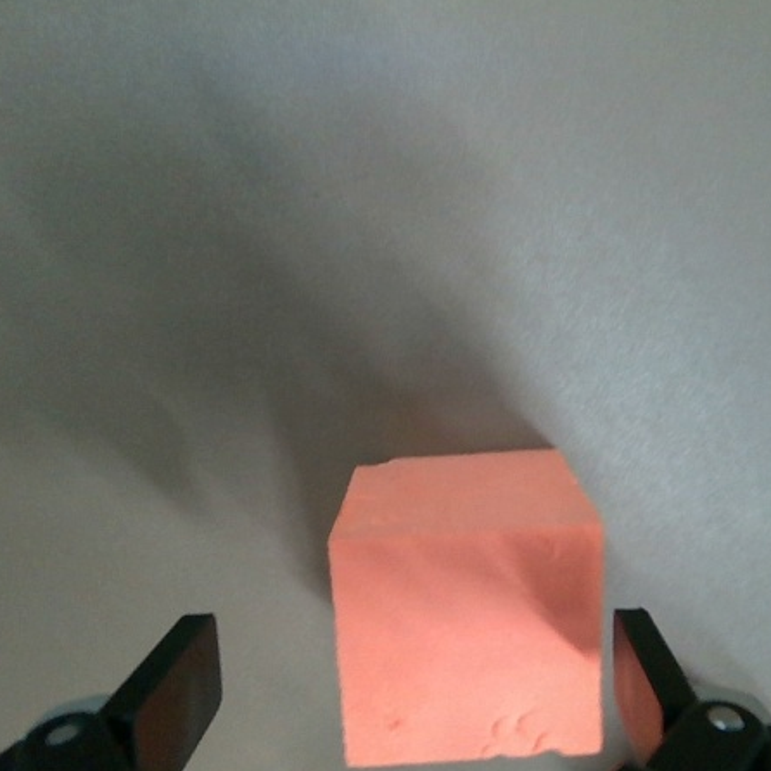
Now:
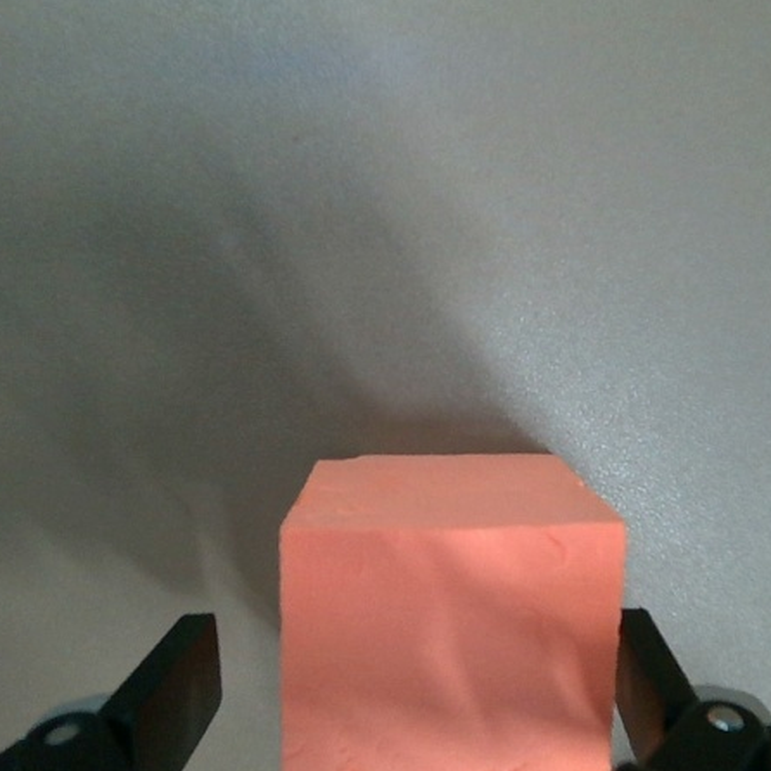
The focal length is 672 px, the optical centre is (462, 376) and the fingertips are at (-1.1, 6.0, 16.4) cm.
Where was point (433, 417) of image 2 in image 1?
[451, 412]
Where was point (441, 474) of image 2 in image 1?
[459, 474]
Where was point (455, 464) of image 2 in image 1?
[469, 465]
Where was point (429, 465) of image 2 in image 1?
[449, 464]
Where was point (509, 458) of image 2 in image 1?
[516, 457]
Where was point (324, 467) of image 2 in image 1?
[361, 474]
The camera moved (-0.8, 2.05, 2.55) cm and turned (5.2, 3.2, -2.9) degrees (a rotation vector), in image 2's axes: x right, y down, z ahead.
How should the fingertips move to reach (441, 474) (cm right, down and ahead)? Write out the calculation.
Match in image 1: (459, 474)
Lens distortion: small
With the camera's turn undone = (459, 474) rotated by (-5.2, -3.2, 2.9) degrees = (414, 536)
Disparity in y = 536 - 474 = 62 px
Pixels from centre = 536 - 376 = 160 px
Depth = (focal length * move down - pixels from centre * move ahead) / disparity = (672 * 2.05 - 160 * 2.55) / 62 = (1377.6 - 408) / 62 = 969.6 / 62 = 15.6 cm
Right of the camera = (x - centre x) * depth / focal length = (441 - 462) * 15.6 / 672 = -0.5 cm
Down from the camera = (y - centre y) * depth / focal length = (474 - 376) * 15.6 / 672 = 2.3 cm
Offset = (right, down, depth) - fingertips = (-0.5, 2.3, 15.6) - (-1.1, 6.0, 16.4) = (0.6, -3.7, -0.8) cm
Between the fingers? no
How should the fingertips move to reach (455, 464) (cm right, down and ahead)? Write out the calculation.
Match in image 1: (469, 465)
Lens distortion: small
With the camera's turn undone = (469, 465) rotated by (-5.2, -3.2, 2.9) degrees = (425, 527)
Disparity in y = 527 - 464 = 63 px
Pixels from centre = 527 - 376 = 151 px
Depth = (focal length * move down - pixels from centre * move ahead) / disparity = (672 * 2.05 - 151 * 2.55) / 63 = (1377.6 - 385.05) / 63 = 992.55 / 63 = 15.8 cm
Right of the camera = (x - centre x) * depth / focal length = (455 - 462) * 15.8 / 672 = -0.2 cm
Down from the camera = (y - centre y) * depth / focal length = (464 - 376) * 15.8 / 672 = 2.1 cm
Offset = (right, down, depth) - fingertips = (-0.2, 2.1, 15.8) - (-1.1, 6.0, 16.4) = (0.9, -3.9, -0.6) cm
Between the fingers? no
